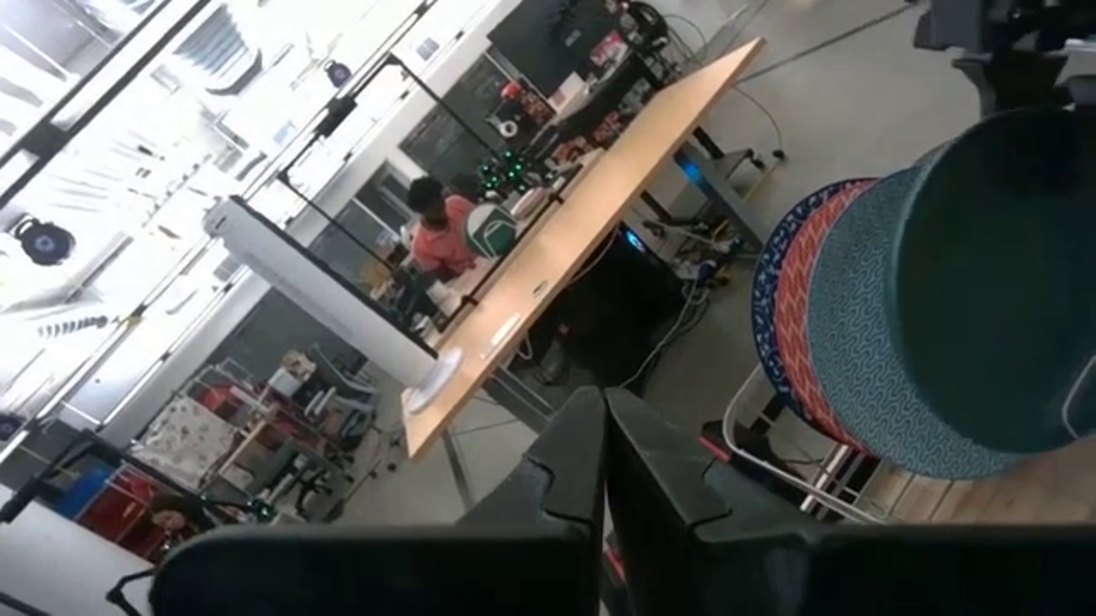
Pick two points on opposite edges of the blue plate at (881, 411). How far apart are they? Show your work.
Physical size ≈ 18.5 cm
Edge pixels: (846, 210), (938, 477)
Apparent size = √((938 - 846)² + (477 - 210)²) = 282 px
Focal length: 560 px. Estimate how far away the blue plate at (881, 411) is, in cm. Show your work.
Distance from the camera = focal length × physical size / apparent size = 560 × 18.5 / 282 = 36.7 cm
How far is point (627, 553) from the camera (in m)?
0.085
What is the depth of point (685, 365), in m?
2.286
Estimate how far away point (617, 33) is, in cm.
270.5
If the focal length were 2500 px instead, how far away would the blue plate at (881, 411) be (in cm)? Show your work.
Distance from the camera = focal length × physical size / apparent size = 2500 × 18.5 / 282 = 164.0 cm
